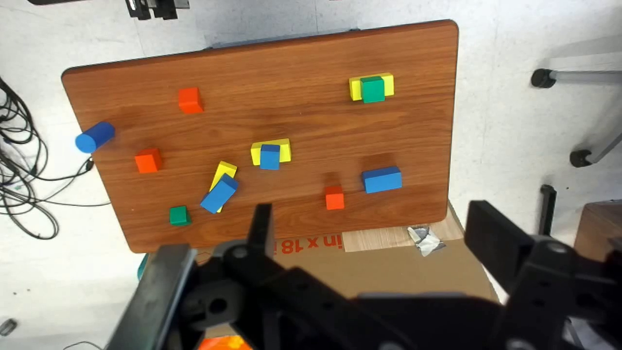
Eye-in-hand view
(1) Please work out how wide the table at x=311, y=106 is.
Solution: 339 millimeters
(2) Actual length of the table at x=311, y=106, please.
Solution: 586 millimeters
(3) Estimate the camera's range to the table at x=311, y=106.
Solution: 555 millimeters
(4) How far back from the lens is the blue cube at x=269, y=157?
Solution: 520 millimeters
